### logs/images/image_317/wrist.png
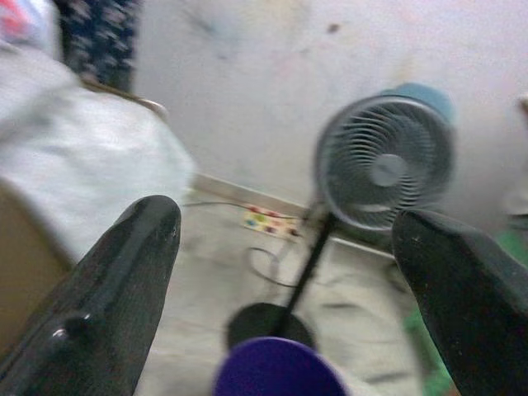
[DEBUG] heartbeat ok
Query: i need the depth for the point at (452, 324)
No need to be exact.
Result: About 0.07 m.
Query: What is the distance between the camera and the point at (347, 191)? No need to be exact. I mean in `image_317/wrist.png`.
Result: 0.65 m from the camera.
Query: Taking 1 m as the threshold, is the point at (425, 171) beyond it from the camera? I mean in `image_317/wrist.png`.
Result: no
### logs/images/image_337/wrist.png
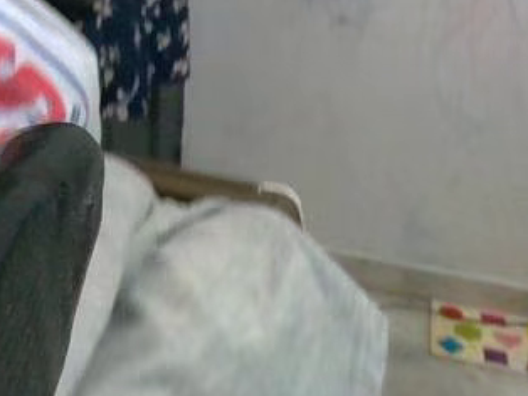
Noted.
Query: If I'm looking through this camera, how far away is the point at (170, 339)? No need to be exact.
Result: 0.28 m, roughly.
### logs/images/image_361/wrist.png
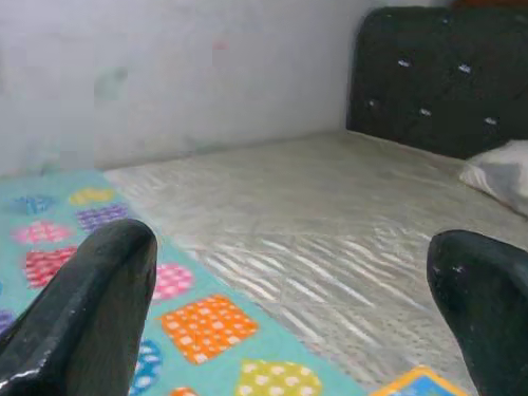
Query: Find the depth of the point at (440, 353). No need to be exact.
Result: 0.65 m.
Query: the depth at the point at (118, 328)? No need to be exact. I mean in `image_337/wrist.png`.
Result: That's 0.28 m.
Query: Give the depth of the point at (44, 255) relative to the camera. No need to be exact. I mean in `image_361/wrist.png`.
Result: Looks like 0.85 m.
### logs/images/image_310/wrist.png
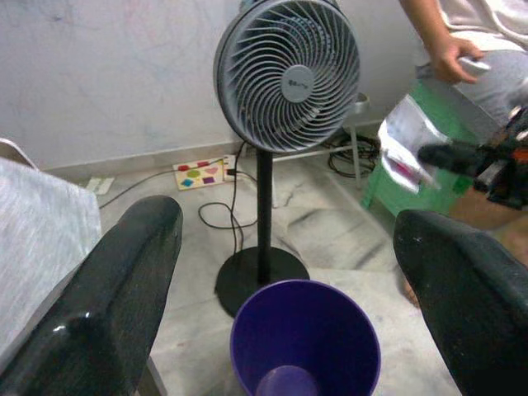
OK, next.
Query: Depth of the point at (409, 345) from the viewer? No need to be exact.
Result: About 0.90 m.
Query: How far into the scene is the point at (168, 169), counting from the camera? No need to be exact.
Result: It's about 1.43 m away.
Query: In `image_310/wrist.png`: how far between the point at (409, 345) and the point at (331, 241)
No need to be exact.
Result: 0.40 m or so.
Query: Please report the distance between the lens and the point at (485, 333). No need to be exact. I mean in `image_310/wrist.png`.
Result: Roughly 0.06 m from the viewpoint.
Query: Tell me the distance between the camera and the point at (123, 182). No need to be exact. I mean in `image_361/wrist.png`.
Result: About 1.26 m from the camera.
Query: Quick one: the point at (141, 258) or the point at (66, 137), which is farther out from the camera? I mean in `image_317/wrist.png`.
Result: The point at (66, 137) is more distant.
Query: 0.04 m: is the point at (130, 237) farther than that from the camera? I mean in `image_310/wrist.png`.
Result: yes
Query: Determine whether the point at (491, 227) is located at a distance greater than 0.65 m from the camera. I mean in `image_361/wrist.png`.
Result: yes
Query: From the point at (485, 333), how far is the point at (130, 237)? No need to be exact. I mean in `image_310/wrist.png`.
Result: Approximately 0.07 m.
